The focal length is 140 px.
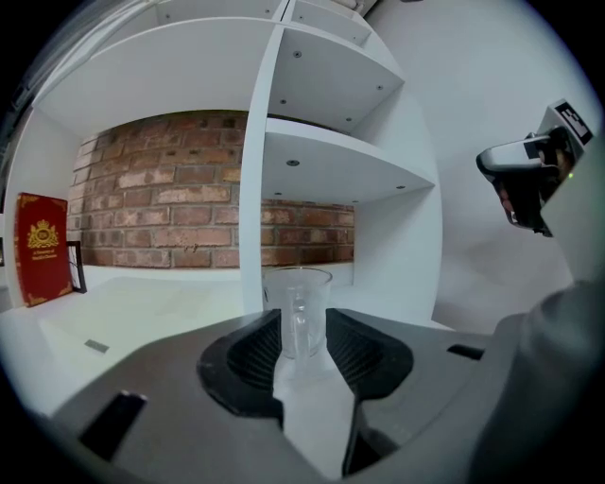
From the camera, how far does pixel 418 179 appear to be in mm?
167

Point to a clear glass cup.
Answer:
[298, 311]

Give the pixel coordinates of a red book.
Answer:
[41,249]

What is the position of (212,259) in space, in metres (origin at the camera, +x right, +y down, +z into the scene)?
(-0.255, 0.051, 0.358)

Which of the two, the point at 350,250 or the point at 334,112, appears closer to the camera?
the point at 334,112

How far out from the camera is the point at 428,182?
0.566 ft

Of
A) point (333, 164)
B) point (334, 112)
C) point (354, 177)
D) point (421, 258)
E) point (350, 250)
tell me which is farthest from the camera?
point (350, 250)

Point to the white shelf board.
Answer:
(162, 307)

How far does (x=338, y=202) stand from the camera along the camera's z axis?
0.355 meters

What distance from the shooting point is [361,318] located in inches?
3.09

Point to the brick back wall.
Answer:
(162,199)

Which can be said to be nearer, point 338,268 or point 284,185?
point 284,185

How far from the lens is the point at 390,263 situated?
27.7cm

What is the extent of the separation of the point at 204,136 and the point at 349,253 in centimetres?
61.8

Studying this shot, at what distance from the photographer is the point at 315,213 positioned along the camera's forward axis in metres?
0.455

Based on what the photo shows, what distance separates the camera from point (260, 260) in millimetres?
97

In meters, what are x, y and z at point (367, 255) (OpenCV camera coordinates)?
(0.164, 0.038, 0.350)

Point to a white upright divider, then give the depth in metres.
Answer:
[253,190], 0.096 metres

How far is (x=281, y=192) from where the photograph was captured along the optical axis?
10.63 inches

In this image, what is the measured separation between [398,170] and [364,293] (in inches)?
12.35

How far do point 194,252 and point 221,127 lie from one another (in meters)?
0.390

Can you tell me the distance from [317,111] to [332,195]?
24.9cm
